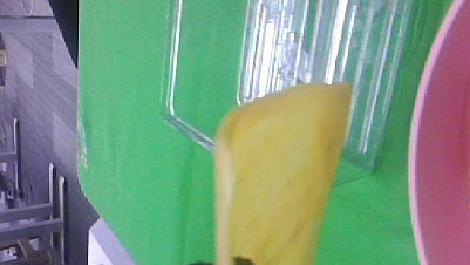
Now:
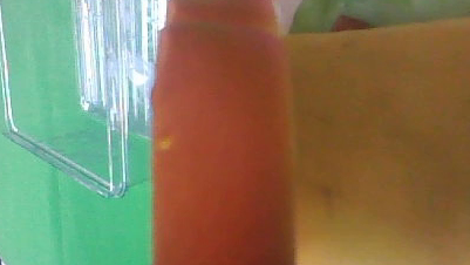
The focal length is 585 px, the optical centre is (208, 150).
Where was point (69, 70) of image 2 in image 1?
[231, 63]
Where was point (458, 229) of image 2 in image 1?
out of view
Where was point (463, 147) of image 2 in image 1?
out of view
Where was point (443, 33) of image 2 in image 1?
out of view
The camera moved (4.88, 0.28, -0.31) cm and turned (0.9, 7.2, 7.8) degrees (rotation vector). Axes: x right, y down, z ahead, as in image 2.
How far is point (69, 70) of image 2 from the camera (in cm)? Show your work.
Match in image 1: (231, 63)
Lens distortion: small
With the camera's turn undone = (231, 63) rotated by (-0.9, -7.2, -7.8) degrees = (146, 75)
Parallax in x = 146 - 69 = 77 px
Pixels from centre = 146 - 208 = -62 px
Depth = (focal length * move right - pixels from centre * move ahead) / parallax = (585 * 4.88 - (-62) * (-0.31)) / 77 = (2854.8 - 19.22) / 77 = 2835.58 / 77 = 36.8 cm
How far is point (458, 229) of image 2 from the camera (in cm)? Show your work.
Match in image 1: out of view, so can't triangulate
Depth ~ 14.3 cm
